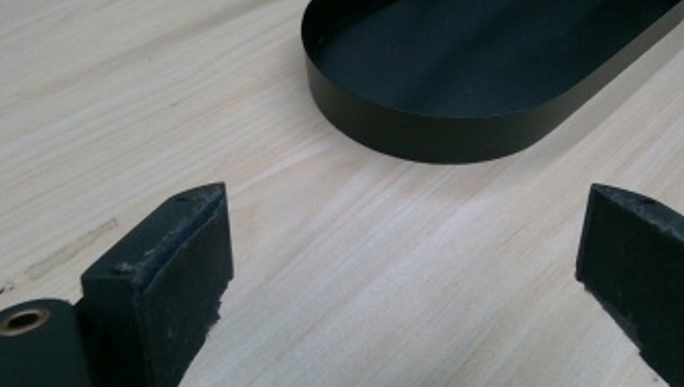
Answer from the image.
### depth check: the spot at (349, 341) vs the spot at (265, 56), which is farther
spot at (265, 56)

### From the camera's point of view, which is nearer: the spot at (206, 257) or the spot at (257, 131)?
spot at (206, 257)

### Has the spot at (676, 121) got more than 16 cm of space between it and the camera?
yes

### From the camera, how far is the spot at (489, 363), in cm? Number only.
15.4

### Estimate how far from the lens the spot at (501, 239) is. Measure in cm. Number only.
18.4

